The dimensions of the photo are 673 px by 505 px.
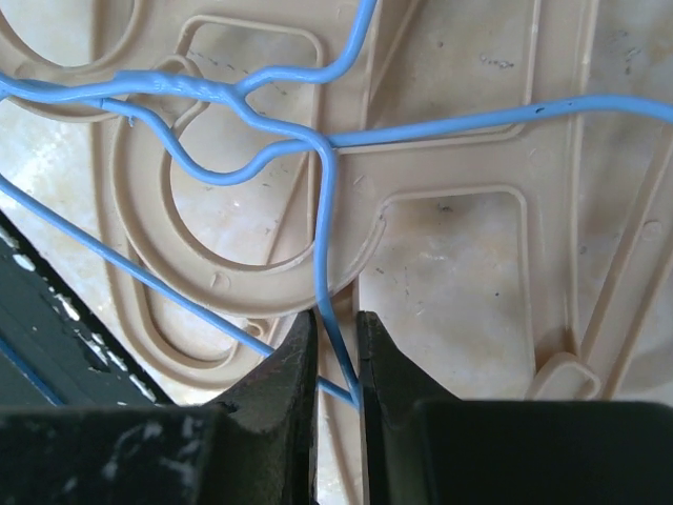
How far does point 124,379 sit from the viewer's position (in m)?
0.26

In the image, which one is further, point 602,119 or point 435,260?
point 435,260

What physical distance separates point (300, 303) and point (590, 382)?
0.359 feet

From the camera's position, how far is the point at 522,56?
14.5cm

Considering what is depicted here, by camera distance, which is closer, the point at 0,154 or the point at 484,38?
the point at 484,38

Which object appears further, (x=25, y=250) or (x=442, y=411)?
(x=25, y=250)

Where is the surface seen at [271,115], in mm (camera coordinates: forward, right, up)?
(175, -24, 52)

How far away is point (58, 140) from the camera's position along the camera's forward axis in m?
0.21

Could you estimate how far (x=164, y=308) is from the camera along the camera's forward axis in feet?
0.76

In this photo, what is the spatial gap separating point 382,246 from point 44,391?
0.23 metres

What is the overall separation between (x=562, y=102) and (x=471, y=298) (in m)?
0.08

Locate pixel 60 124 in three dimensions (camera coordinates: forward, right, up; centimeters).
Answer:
(20.5, -12.2, 5.6)

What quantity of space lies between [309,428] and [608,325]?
13.3 centimetres

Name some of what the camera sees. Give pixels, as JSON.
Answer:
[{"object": "blue wire hanger", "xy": [324, 242]}]

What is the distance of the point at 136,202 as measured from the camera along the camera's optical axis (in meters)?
0.17

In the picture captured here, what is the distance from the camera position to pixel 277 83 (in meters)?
0.17

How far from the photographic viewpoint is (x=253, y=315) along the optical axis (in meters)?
0.16

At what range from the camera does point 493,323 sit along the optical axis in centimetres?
18.6
